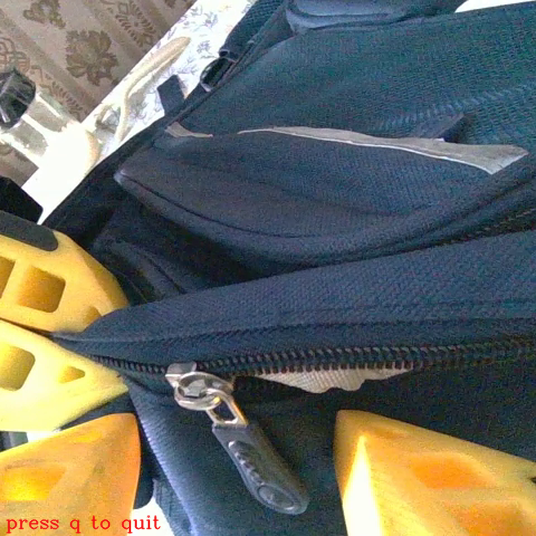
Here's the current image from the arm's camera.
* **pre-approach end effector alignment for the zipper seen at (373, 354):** 2.4 cm to the right / 2.5 cm up
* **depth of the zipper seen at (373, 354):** 7.7 cm
